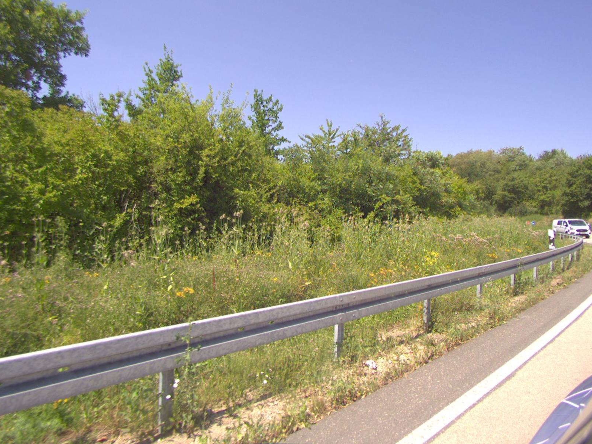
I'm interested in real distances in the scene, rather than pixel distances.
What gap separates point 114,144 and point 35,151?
7.99 feet

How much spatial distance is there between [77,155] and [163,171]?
2421 mm

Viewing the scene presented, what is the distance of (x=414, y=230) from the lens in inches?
385

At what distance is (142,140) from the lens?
38.5 feet

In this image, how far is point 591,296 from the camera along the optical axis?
764 centimetres

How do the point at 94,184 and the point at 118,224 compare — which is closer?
the point at 118,224

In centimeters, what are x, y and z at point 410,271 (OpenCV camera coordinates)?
(269, 110, 876)

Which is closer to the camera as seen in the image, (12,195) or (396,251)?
(12,195)

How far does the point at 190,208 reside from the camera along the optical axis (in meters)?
11.9

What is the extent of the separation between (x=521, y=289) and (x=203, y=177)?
33.2 feet

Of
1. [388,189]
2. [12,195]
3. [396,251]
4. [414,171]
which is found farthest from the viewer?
[414,171]

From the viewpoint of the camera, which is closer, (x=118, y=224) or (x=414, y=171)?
(x=118, y=224)

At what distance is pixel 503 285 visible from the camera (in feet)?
25.4

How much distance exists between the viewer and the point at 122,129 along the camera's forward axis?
10.6 meters

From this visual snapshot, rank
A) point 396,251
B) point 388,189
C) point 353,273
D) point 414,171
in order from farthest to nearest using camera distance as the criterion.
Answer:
point 414,171
point 388,189
point 396,251
point 353,273

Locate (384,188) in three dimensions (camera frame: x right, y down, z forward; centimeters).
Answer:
(426, -156, 1802)

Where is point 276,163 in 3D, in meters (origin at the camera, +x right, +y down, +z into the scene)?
(-0.98, -2.79, 18.08)

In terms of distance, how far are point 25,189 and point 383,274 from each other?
28.9 feet

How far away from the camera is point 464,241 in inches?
458

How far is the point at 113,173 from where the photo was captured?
1017cm

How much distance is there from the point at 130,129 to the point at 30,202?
11.2 feet

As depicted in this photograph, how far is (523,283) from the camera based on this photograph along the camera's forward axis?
826cm

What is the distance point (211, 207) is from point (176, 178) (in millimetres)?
1911
